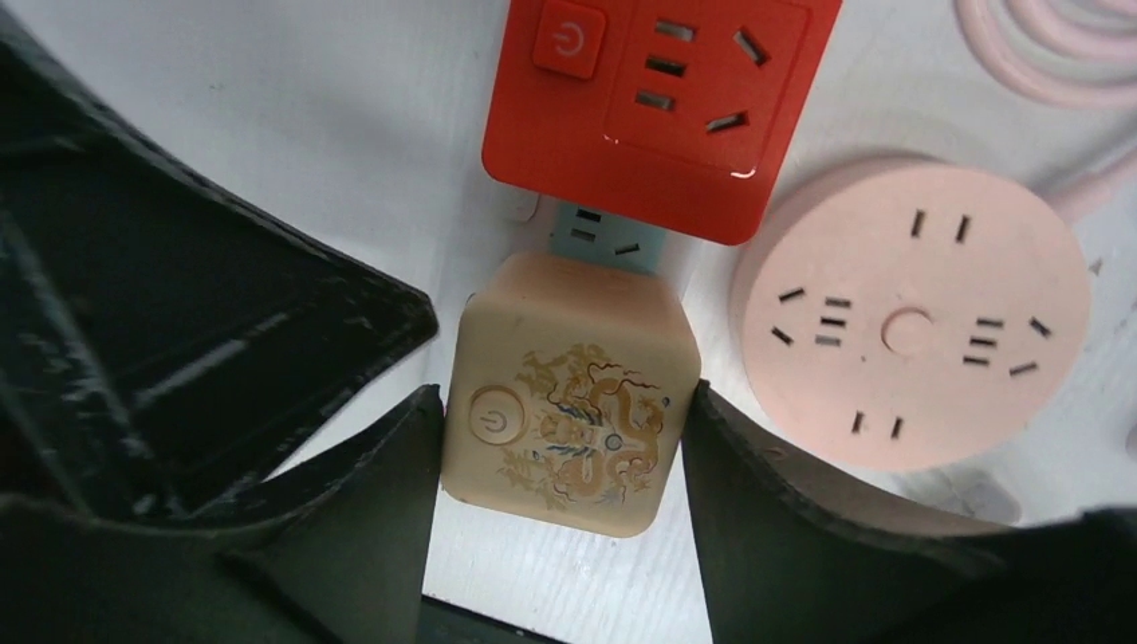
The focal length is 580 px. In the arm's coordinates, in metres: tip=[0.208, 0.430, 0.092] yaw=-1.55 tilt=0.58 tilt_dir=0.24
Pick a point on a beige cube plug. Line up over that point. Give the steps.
Beige cube plug: pixel (578, 368)
Spot straight below the gripper: (569, 392)
Gap right in the image ≈ 0.004 m
Gap up in the image ≈ 0.013 m
Image right, in the arm's axes = (cos(yaw), sin(yaw)) = (cos(-1.55), sin(-1.55)) = (0.021, -1.000)
Image up, in the arm's axes = (-sin(yaw), cos(yaw)) = (1.000, 0.021)
Move = gap right × image right + gap up × image up = 0.004 × (0.021, -1.000) + 0.013 × (1.000, 0.021) = (0.013, -0.004) m
Target = tip + move = (0.208, 0.430) + (0.013, -0.004) = (0.221, 0.426) m
Length of the move = √(0.013² + (-0.004)²) = 0.014 m
Lined up already (within 0.02 m)? 0.014 < 0.02, so yes
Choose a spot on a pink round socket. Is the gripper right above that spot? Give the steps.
Pink round socket: pixel (909, 294)
Spot straight below the gripper: (569, 392)
Gap right in the image ≈ 0.096 m
Gap up in the image ≈ 0.016 m
Image right, in the arm's axes = (cos(yaw), sin(yaw)) = (cos(-1.55), sin(-1.55)) = (0.021, -1.000)
Image up, in the arm's axes = (-sin(yaw), cos(yaw)) = (1.000, 0.021)
Move = gap right × image right + gap up × image up = 0.096 × (0.021, -1.000) + 0.016 × (1.000, 0.021) = (0.018, -0.096) m
Target = tip + move = (0.208, 0.430) + (0.018, -0.096) = (0.226, 0.334) m
Length of the move = √(0.018² + (-0.096)²) = 0.098 m
Lined up (within 0.02 m)? 0.098 ≥ 0.02, so no
